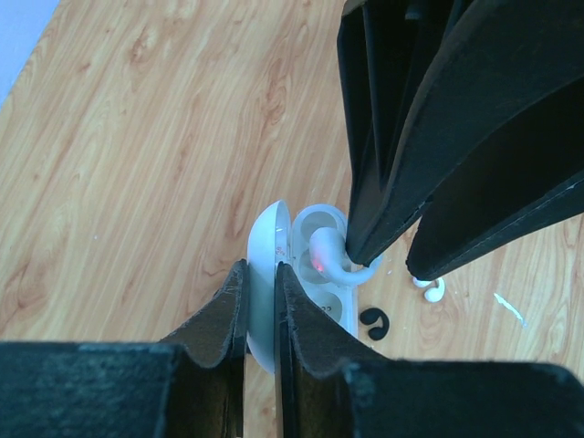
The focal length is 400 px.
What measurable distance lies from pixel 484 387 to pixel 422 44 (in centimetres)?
9.1

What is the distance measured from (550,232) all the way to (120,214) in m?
0.405

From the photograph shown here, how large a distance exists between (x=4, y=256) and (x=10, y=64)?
9.69 inches

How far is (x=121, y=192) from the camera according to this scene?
0.410 m

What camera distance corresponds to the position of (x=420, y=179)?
3.67 inches

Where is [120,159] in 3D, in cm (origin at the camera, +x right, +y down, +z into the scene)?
(-18.9, -6.6, 42.3)

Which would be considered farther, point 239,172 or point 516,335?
point 239,172

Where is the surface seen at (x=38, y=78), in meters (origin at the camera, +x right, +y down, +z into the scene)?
(-0.318, -0.177, 0.472)

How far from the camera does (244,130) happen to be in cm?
41.7

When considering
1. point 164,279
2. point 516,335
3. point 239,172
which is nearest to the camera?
point 516,335

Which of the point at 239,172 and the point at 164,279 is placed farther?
the point at 239,172

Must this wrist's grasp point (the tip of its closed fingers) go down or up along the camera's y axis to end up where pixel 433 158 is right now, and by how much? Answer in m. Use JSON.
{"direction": "up", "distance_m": 0.032}

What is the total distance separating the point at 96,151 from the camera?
430 mm

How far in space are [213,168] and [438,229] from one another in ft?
1.008

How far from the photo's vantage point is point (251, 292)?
0.108 m

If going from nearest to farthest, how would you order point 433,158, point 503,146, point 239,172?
point 433,158
point 503,146
point 239,172

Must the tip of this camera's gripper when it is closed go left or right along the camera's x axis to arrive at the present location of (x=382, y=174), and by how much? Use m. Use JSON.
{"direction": "right", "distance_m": 0.037}

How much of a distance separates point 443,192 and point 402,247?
234 millimetres

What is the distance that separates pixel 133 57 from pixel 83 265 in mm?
256

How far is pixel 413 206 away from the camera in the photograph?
105 mm

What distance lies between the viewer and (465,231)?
0.399ft

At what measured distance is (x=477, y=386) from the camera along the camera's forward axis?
0.034m

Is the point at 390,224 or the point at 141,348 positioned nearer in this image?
the point at 141,348

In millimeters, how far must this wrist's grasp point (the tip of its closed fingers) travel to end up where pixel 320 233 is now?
27

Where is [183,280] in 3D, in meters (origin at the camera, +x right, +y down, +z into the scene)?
(-0.104, 0.059, 0.373)

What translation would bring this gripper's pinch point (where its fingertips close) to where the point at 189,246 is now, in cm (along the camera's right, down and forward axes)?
(-9.0, 0.9, 23.5)

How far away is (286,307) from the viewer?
98 millimetres
